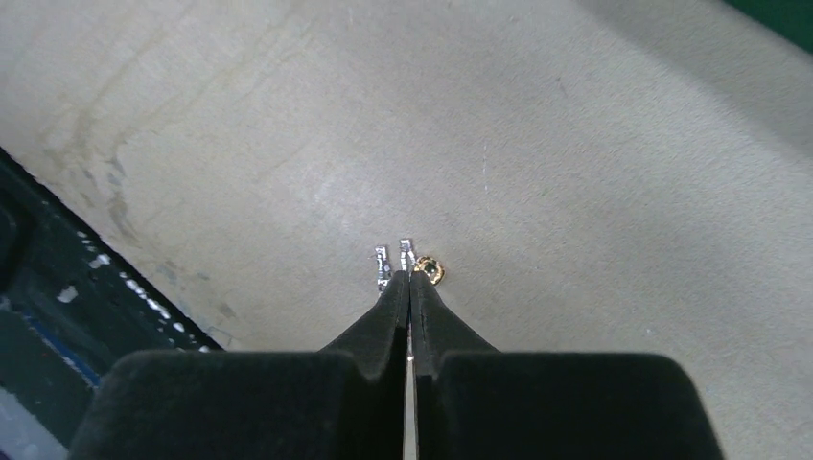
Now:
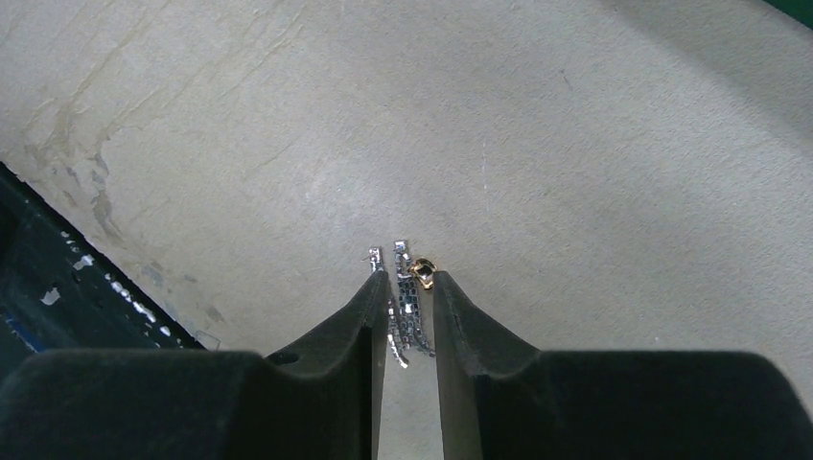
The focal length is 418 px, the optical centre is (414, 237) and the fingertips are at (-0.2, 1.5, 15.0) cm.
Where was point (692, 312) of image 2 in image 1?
[681, 306]
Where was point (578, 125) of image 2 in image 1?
[573, 129]
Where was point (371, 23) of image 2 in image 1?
[378, 33]
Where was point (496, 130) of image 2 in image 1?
[496, 134]
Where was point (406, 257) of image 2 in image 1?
[411, 255]
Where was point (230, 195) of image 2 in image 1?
[242, 197]
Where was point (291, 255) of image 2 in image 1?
[301, 253]
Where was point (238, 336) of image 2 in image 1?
[249, 332]
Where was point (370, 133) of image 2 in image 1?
[377, 137]
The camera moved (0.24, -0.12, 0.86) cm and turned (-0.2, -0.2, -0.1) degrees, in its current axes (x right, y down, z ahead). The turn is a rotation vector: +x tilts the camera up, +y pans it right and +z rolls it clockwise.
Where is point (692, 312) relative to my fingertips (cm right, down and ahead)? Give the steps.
Match in image 1: (681, 306)
Lens distortion: small
Corrected for the turn = (681, 306) rotated by (0.2, 0.2, 0.1) degrees = (683, 305)
Parallax in x = 683 - 692 = -9 px, too small to triangulate
Depth by eye ~ 14.1 cm
Right of the camera = (x - centre x) * depth / focal length = (692 - 414) * 14.1 / 418 = 9.4 cm
Down from the camera = (y - centre y) * depth / focal length = (312 - 237) * 14.1 / 418 = 2.5 cm
From the fingertips = (right, down, depth) - fingertips = (9.4, 2.5, 14.1) - (-0.2, 1.5, 15.0) = (9.6, 1.0, -0.9) cm
Would the fingertips close on that exact spot? no
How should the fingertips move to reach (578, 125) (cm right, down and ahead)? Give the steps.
Match in image 1: (573, 129)
Lens distortion: small
Corrected for the turn = (573, 129) rotated by (0.2, 0.2, 0.1) degrees = (575, 128)
Parallax in x = 575 - 578 = -3 px, too small to triangulate
Depth by eye ~ 13.9 cm
Right of the camera = (x - centre x) * depth / focal length = (578 - 414) * 13.9 / 418 = 5.5 cm
Down from the camera = (y - centre y) * depth / focal length = (125 - 237) * 13.9 / 418 = -3.7 cm
From the fingertips = (right, down, depth) - fingertips = (5.5, -3.7, 13.9) - (-0.2, 1.5, 15.0) = (5.7, -5.2, -1.1) cm
Would the fingertips close on that exact spot? no
